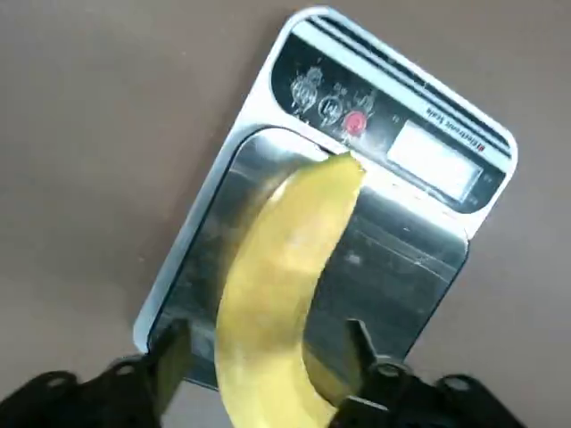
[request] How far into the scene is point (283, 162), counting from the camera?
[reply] About 17.0 cm.
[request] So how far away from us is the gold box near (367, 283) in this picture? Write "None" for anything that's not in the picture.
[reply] None
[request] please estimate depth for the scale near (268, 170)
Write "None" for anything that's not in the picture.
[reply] It's about 17.2 cm away.
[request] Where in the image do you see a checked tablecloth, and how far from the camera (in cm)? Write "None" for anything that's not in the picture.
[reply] None
